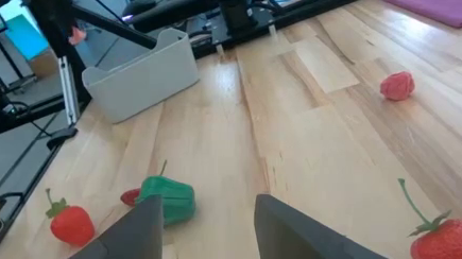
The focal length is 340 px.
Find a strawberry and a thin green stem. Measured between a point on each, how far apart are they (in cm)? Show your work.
Strawberry: at (71, 222), depth ~ 35.4 cm
Thin green stem: at (401, 180), depth ~ 26.9 cm
Gap in the image plane ~ 29.1 cm
Depth gap = 35.4 - 26.9 = 8.5 cm
Distance = sqrt(gap in the image plane**2 + depth gap**2) = sqrt(29.1**2 + 8.5**2) = 30.3 cm
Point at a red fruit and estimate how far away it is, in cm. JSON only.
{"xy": [127, 197], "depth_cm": 37.8}
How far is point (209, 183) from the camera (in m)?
0.36
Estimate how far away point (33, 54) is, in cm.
467.0
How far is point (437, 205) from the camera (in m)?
0.24
